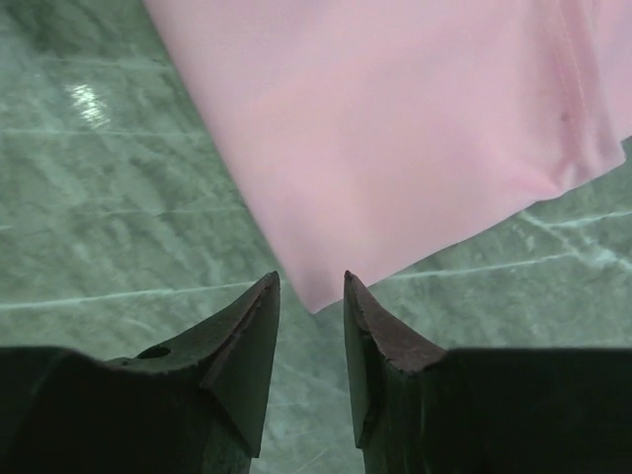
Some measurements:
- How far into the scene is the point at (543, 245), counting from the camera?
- 228 mm
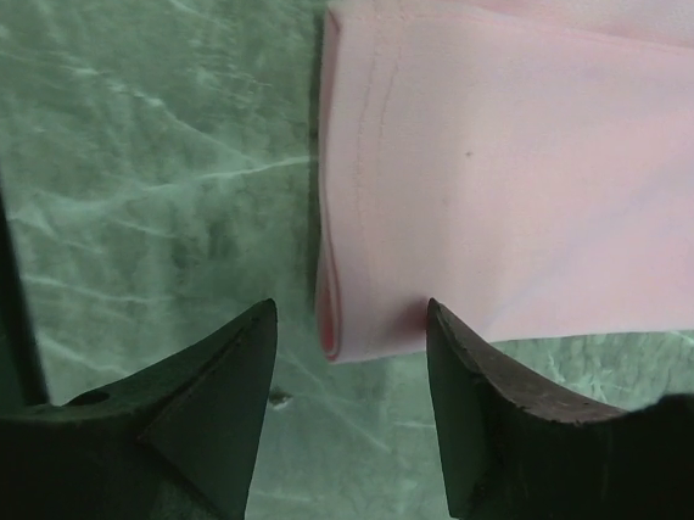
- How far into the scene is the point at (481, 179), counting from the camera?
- 147 mm
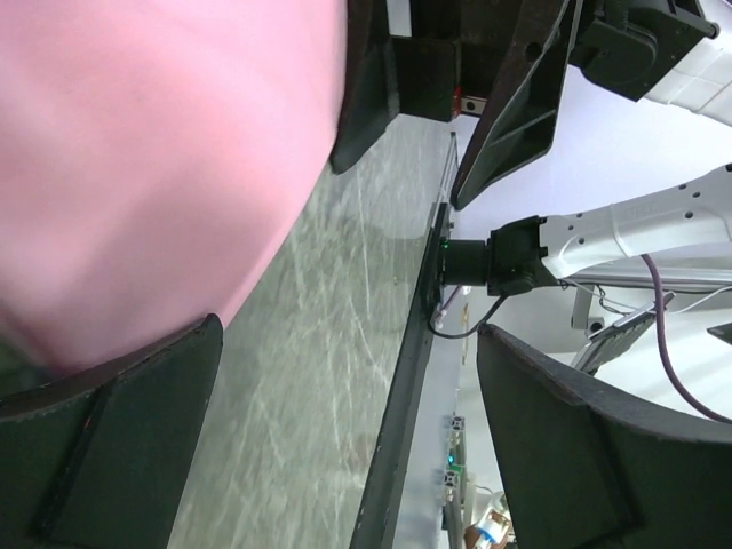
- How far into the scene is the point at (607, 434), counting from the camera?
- 68 mm
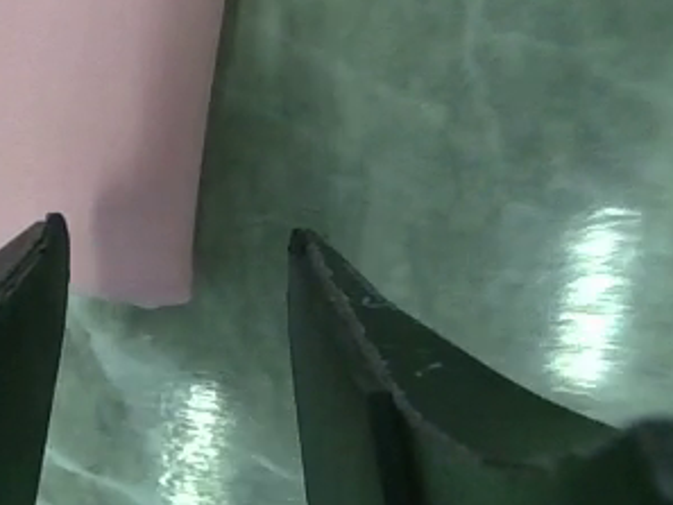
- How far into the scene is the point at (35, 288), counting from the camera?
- 117 mm
